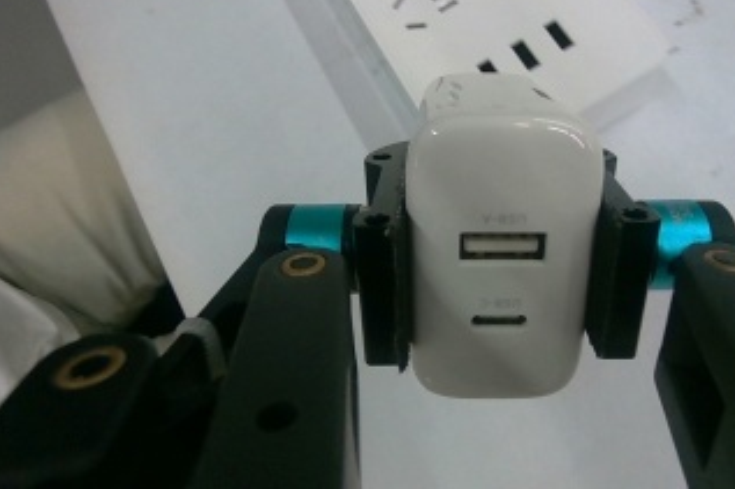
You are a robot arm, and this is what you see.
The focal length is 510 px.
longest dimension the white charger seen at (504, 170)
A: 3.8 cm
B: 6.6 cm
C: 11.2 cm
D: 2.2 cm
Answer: B
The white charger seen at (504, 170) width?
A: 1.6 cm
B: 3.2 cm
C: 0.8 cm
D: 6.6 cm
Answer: B
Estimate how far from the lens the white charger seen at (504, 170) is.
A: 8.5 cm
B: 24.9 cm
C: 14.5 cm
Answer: A
